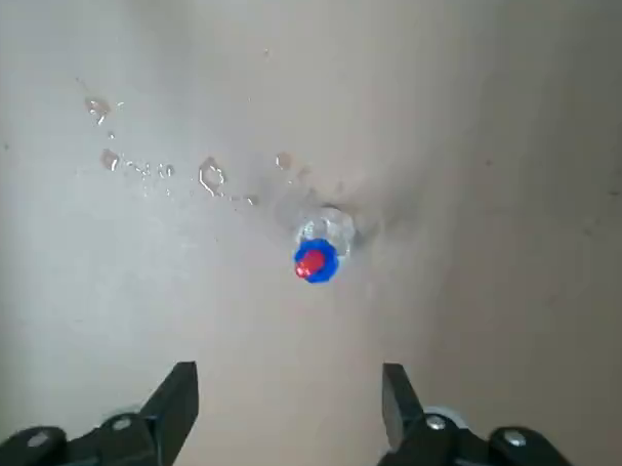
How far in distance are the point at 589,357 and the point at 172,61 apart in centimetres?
52.6

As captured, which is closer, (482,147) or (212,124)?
(482,147)

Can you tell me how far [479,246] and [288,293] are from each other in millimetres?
206

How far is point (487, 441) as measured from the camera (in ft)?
0.321

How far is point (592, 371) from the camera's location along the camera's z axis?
40.9 centimetres

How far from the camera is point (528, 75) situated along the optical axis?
0.356 meters

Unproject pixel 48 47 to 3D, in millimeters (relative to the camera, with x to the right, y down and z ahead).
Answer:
(-275, -195, 417)

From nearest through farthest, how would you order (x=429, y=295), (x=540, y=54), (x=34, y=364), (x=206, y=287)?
(x=540, y=54), (x=429, y=295), (x=206, y=287), (x=34, y=364)

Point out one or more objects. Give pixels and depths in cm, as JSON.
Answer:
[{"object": "dropper bottle", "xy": [320, 252], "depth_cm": 31.2}]

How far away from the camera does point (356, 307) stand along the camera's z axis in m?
0.432

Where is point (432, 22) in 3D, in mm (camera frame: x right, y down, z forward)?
(111, -192, 358)

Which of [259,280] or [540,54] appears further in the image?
[259,280]

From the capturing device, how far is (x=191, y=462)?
0.511m

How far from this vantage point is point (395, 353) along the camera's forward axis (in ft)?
1.434

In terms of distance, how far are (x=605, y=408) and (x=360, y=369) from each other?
26.2 cm

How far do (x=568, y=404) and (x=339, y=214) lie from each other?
1.057 ft

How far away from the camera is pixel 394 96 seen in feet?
1.236

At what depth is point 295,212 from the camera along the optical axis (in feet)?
1.367
